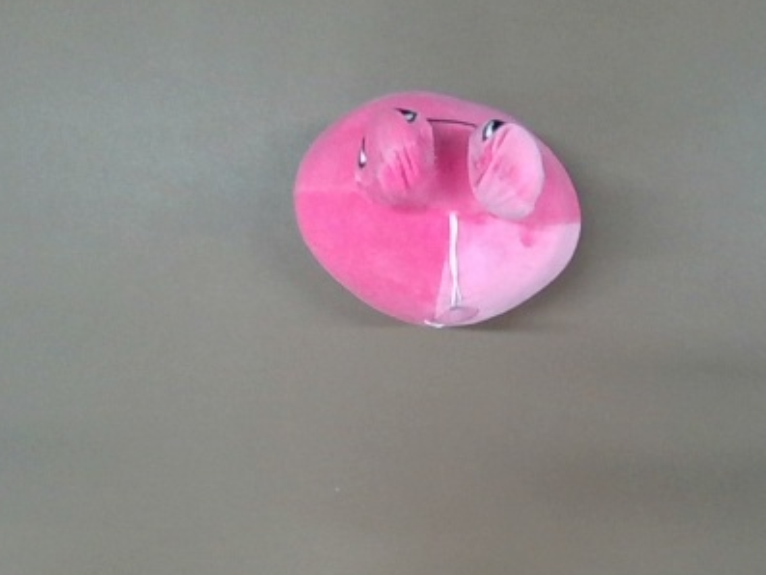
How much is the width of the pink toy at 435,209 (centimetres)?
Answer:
around 16.1 centimetres
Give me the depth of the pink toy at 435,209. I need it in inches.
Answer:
around 16.9 inches
